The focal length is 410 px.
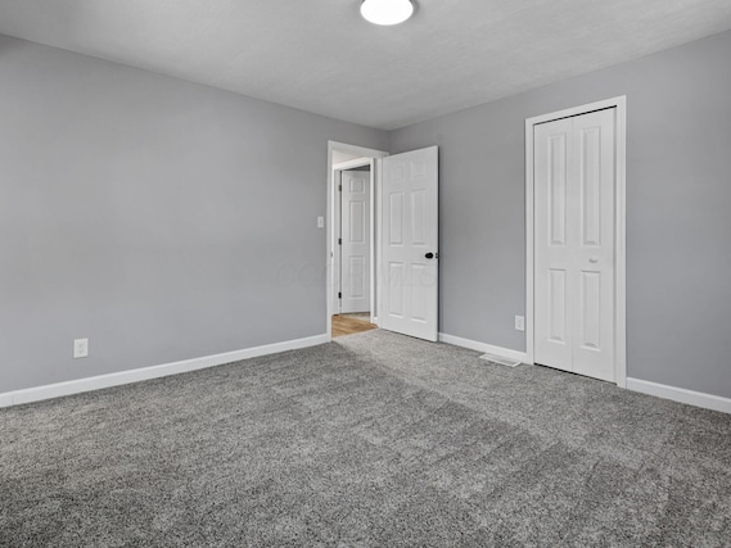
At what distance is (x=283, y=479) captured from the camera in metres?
1.77

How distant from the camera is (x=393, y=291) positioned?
15.1 feet

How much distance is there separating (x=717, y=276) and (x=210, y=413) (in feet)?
10.6

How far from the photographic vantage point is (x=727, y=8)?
225 cm

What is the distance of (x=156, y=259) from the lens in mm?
3070

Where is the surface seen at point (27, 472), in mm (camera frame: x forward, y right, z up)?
(1785, -1511, -890)

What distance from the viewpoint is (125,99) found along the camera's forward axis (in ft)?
9.49

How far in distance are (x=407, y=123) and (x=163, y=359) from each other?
3.32m

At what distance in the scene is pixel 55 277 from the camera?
104 inches

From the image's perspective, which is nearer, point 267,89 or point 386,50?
point 386,50

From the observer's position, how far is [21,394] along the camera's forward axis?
2541 millimetres

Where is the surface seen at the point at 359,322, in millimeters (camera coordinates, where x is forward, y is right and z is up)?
(5304, -87, -636)

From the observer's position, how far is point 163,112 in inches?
121

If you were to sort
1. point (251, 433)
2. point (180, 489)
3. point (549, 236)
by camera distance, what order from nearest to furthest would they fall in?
1. point (180, 489)
2. point (251, 433)
3. point (549, 236)

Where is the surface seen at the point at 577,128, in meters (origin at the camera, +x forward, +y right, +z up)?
(3.13, 1.61, 1.10)

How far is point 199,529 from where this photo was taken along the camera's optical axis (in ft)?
4.73

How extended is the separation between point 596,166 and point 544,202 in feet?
1.48

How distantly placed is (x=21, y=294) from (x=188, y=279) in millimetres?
1041

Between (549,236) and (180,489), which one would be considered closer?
(180,489)

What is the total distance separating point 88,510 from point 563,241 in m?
3.35

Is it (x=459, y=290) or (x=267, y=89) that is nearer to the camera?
(x=267, y=89)

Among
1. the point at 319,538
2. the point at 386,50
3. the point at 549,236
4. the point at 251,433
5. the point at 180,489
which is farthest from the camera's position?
the point at 549,236

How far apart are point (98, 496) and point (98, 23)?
2510 millimetres
